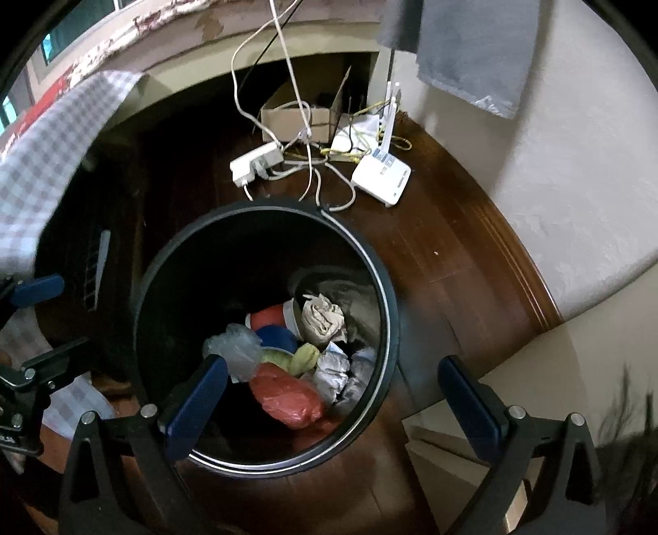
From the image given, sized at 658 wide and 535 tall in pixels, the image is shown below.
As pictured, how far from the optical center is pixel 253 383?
0.884 ft

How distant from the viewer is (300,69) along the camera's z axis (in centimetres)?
60.5

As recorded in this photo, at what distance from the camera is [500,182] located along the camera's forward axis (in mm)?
411

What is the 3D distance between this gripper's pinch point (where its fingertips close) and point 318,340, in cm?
22.2

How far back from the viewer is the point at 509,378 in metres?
0.279

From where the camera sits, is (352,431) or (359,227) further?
(359,227)

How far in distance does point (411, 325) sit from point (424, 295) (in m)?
0.065

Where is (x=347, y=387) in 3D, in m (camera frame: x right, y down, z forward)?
(0.020, 0.135, 0.309)

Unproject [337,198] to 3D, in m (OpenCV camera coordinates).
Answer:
(0.012, -0.192, 0.550)

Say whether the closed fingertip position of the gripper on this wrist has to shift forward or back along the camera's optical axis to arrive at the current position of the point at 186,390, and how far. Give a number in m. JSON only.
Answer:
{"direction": "back", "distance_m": 0.053}

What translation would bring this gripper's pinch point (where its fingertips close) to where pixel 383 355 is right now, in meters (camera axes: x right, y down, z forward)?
(0.036, 0.014, 0.042)

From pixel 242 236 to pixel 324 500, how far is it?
424 millimetres

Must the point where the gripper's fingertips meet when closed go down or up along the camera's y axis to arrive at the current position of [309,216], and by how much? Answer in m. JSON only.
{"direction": "up", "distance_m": 0.097}

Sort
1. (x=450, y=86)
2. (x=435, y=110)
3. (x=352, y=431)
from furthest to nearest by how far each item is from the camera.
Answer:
(x=435, y=110) > (x=450, y=86) > (x=352, y=431)

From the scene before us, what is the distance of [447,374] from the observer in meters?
0.095

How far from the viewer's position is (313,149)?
0.610 metres

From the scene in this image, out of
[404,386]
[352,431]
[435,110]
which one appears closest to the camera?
[352,431]

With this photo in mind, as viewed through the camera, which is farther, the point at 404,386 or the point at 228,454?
the point at 404,386

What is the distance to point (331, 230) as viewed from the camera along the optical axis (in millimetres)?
218

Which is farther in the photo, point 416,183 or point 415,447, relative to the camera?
point 416,183

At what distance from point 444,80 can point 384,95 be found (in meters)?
0.513

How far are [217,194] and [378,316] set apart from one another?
21.74 inches

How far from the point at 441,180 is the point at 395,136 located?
22.3cm

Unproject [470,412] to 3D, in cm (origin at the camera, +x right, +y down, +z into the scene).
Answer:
(5.0, 4.7, 7.3)

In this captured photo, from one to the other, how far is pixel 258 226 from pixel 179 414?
214 mm

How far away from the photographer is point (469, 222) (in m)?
0.521

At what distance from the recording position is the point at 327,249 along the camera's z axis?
25.3 cm
